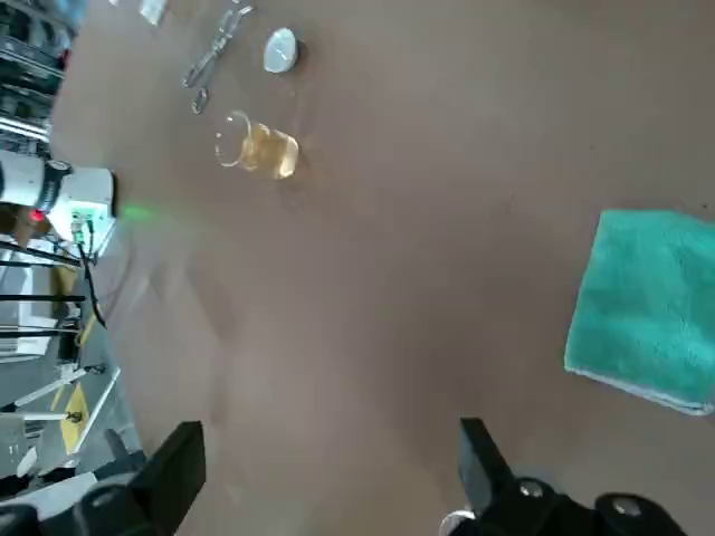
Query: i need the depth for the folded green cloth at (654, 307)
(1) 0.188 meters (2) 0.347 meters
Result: 2
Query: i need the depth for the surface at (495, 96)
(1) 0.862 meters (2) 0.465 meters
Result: 2
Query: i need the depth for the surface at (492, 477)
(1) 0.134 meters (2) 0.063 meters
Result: 1
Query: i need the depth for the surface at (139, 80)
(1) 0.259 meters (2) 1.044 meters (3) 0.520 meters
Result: 2
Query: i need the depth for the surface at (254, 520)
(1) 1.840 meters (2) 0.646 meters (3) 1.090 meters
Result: 2
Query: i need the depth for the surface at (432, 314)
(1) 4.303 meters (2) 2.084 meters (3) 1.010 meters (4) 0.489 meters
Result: 4
